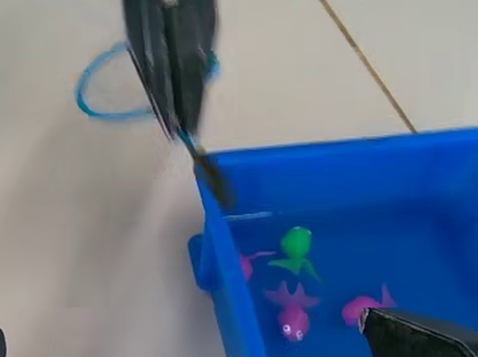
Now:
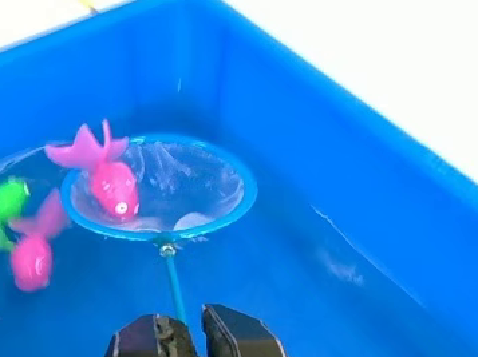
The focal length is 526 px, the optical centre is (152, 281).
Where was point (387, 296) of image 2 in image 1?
out of view
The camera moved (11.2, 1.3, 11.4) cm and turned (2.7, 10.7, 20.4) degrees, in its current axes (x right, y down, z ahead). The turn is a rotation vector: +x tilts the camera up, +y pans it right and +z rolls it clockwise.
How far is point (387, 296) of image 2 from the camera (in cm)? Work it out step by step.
Match in image 1: out of view, so can't triangulate
Depth ≈ 20.0 cm
